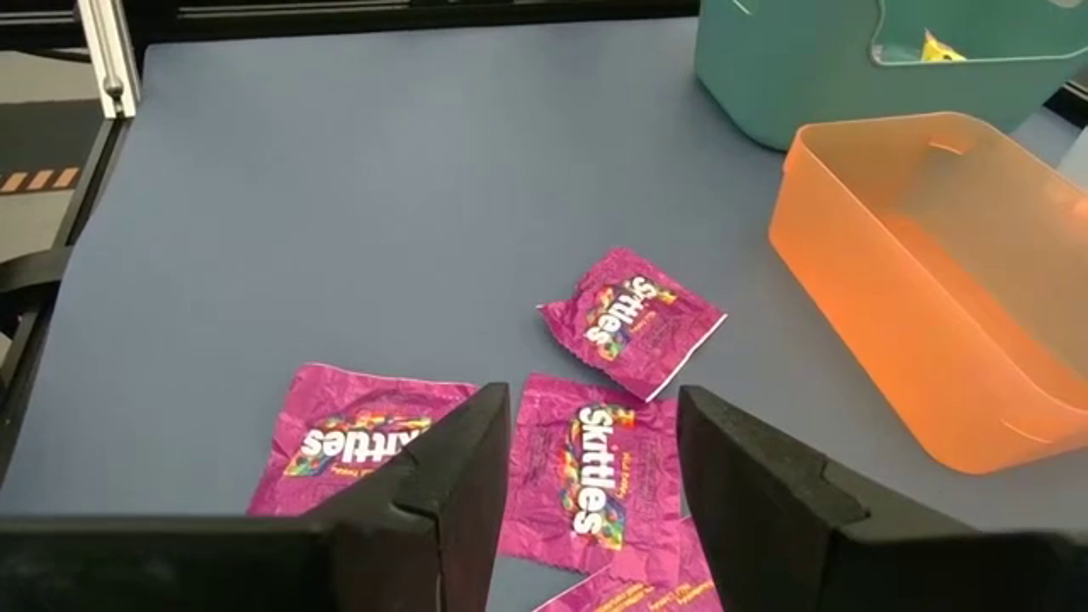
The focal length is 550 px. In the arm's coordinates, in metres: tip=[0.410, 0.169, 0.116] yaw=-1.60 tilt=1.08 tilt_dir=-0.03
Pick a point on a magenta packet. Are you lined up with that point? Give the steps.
Magenta packet: pixel (633, 323)
Going straight down, the gripper lands at: (581, 578)
Gap right in the image ≈ 0.031 m
Gap up in the image ≈ 0.116 m
Image right, in the arm's axes = (cos(yaw), sin(yaw)) = (cos(-1.60), sin(-1.60)) = (-0.029, -1.000)
Image up, in the arm's axes = (-sin(yaw), cos(yaw)) = (1.000, -0.029)
Move = gap right × image right + gap up × image up = 0.031 × (-0.029, -1.000) + 0.116 × (1.000, -0.029) = (0.115, -0.034) m
Goal = tip + move = (0.410, 0.169) + (0.115, -0.034) = (0.525, 0.135) m
Length of the move = √(0.115² + (-0.034)²) = 0.120 m
Lined up (within 0.02 m)? 0.120 ≥ 0.02, so no
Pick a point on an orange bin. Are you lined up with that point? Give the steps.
Orange bin: pixel (930, 223)
Going straight down, the gripper lands at: (581, 578)
Gap right in the image ≈ 0.227 m
Gap up in the image ≈ 0.206 m
Image right, in the arm's axes = (cos(yaw), sin(yaw)) = (cos(-1.60), sin(-1.60)) = (-0.029, -1.000)
Image up, in the arm's axes = (-sin(yaw), cos(yaw)) = (1.000, -0.029)
Move = gap right × image right + gap up × image up = 0.227 × (-0.029, -1.000) + 0.206 × (1.000, -0.029) = (0.199, -0.233) m
Goal = tip + move = (0.410, 0.169) + (0.199, -0.233) = (0.609, -0.064) m
Length of the move = √(0.199² + (-0.233)²) = 0.306 m
Lined up (within 0.02 m)? 0.306 ≥ 0.02, so no
